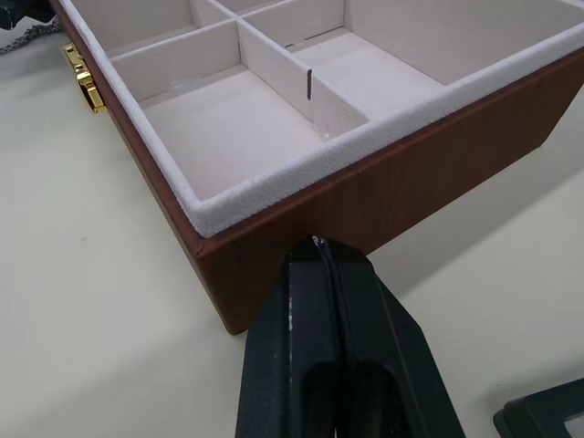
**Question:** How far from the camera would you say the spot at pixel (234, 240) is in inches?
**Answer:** 3.2

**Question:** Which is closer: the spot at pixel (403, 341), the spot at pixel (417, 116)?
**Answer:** spot at pixel (403, 341)

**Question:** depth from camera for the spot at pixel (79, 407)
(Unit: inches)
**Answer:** 4.2

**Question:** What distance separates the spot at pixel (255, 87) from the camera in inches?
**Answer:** 7.7

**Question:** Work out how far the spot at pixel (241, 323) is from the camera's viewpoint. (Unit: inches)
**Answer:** 4.5

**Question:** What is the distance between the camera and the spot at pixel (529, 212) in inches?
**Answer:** 5.6

